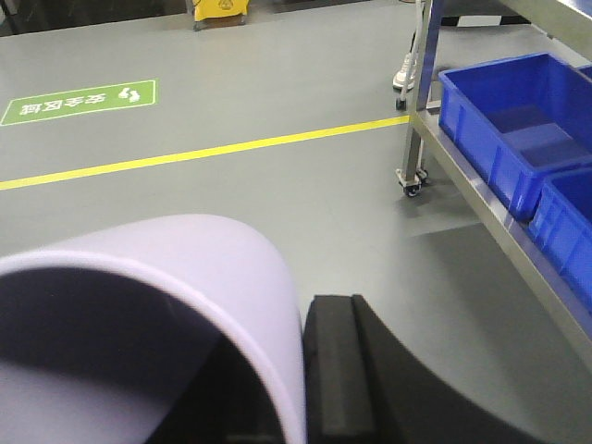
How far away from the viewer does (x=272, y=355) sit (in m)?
0.08

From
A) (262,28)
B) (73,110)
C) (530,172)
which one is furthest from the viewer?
(262,28)

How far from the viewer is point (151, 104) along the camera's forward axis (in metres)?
2.37

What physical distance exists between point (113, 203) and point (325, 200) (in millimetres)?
836

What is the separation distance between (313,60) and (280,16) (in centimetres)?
70.9

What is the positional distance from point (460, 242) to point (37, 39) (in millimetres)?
2977

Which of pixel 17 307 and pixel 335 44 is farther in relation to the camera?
pixel 335 44

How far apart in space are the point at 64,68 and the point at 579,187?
273.0cm

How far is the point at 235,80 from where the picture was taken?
250.7 cm

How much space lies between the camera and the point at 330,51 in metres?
2.71

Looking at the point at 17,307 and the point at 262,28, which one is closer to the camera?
the point at 17,307

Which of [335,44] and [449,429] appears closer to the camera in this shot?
[449,429]

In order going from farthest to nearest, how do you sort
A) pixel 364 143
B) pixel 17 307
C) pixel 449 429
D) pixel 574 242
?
pixel 364 143 → pixel 574 242 → pixel 17 307 → pixel 449 429

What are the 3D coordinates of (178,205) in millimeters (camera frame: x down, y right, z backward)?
(-1, -455, -1784)

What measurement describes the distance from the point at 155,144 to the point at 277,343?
7.000 ft

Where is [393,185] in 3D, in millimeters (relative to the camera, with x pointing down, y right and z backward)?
(-81, 389, -1803)

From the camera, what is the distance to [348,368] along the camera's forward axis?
0.09 meters

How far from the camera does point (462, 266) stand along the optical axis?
1500mm

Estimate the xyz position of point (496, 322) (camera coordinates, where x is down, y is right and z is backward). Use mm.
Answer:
(342, 590, -1349)

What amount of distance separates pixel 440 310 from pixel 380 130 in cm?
95.7

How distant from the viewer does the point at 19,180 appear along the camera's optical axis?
6.425ft

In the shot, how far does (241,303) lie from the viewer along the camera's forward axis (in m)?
0.09

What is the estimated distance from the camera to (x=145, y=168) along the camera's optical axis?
1970mm
